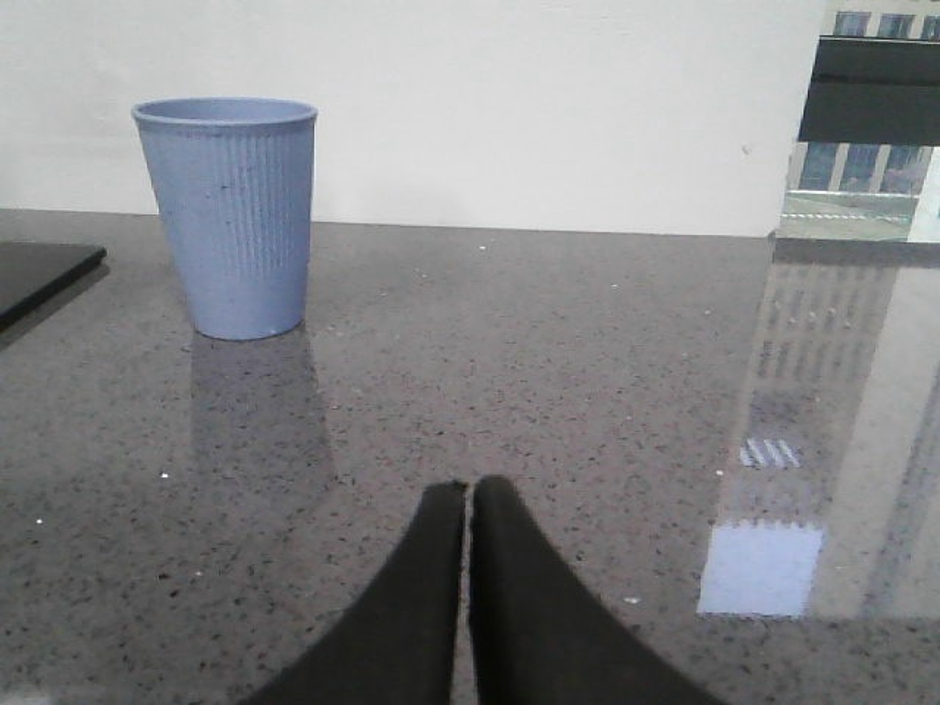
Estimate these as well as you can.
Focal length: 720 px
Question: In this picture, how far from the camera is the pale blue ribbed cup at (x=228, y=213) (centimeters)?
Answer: It's roughly 32.6 centimeters from the lens.

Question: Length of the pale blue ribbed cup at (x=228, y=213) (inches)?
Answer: Roughly 4.9 inches at its longest.

